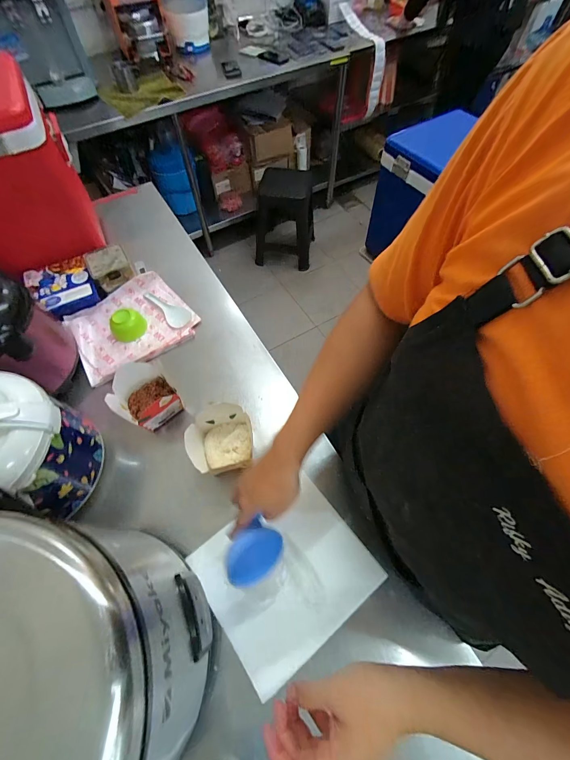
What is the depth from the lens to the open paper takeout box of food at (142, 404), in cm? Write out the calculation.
Edges: (123, 365), (159, 429)
True size parallel to the image plane ≈ 16.0 cm
Size in pixels = √((159 − 123)² + (429 − 365)²) = 73 px
Focal length ≈ 320 px
Depth = focal length × true size / size in pixels = 320 × 16.0 / 73 = 70.1 cm
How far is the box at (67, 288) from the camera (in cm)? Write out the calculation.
Edges: (34, 299), (91, 276)
True size parallel to the image plane ≈ 16.8 cm
Size in pixels = √((91 − 34)² + (299 − 276)²) = 61 px
Depth = focal length × true size / size in pixels = 320 × 16.8 / 61 = 88.1 cm
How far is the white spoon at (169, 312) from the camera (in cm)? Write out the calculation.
Edges: (143, 296), (192, 316)
True size parallel to the image plane ≈ 14.4 cm
Size in pixels = √((192 − 143)² + (316 − 296)²) = 53 px
Depth = focal length × true size / size in pixels = 320 × 14.4 / 53 = 86.9 cm
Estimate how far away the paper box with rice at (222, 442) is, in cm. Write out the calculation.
Edges: (218, 403), (218, 474)
True size parallel to the image plane ≈ 15.0 cm
Size in pixels = 474 − 403 = 71 px
Depth = focal length × true size / size in pixels = 320 × 15.0 / 71 = 67.6 cm
